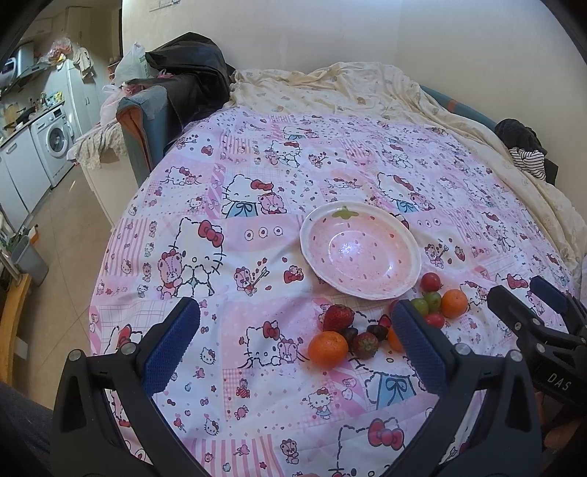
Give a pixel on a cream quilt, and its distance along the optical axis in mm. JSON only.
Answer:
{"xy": [330, 88], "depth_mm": 1159}

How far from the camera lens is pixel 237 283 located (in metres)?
0.294

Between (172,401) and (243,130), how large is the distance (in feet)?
2.137

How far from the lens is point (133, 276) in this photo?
256 millimetres

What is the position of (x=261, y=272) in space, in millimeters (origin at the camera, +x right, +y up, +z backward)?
(-46, -50, -305)

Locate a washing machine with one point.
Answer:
[53,143]

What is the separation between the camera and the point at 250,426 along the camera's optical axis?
0.159 meters

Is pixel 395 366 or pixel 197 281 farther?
pixel 197 281

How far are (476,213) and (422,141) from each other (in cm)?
42.3

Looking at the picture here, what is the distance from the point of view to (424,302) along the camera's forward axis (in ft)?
0.866

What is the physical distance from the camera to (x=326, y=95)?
1070 mm

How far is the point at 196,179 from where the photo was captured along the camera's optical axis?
39.0 cm

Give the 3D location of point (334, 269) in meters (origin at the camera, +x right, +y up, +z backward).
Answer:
(0.058, -0.049, -0.326)

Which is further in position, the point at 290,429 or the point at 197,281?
the point at 197,281

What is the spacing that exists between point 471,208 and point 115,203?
3.902ft

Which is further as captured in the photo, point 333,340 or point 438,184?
point 438,184

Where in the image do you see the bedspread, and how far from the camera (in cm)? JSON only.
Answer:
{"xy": [257, 184], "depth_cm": 43.2}

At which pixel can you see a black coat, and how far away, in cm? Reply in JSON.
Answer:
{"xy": [176, 95], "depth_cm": 50.7}

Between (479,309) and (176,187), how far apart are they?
0.555 metres

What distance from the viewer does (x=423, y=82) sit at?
3.649 feet

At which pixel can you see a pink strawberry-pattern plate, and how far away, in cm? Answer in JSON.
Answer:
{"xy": [361, 253], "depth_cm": 35.2}

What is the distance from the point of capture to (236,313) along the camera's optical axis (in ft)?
0.797
